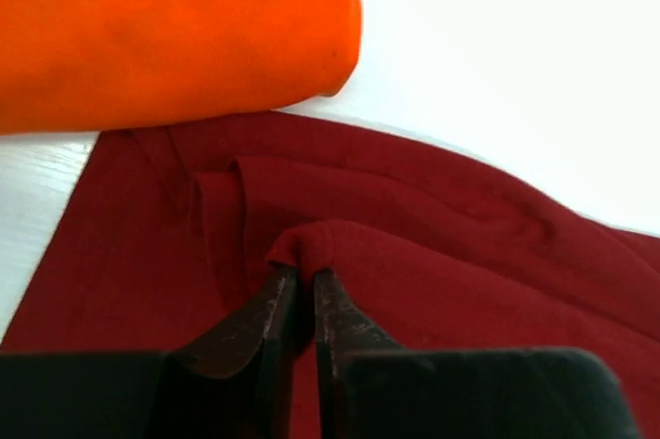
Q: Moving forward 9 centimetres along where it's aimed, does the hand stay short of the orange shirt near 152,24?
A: No.
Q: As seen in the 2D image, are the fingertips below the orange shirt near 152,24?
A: Yes.
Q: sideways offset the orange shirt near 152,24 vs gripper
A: Left by 5.4 centimetres.
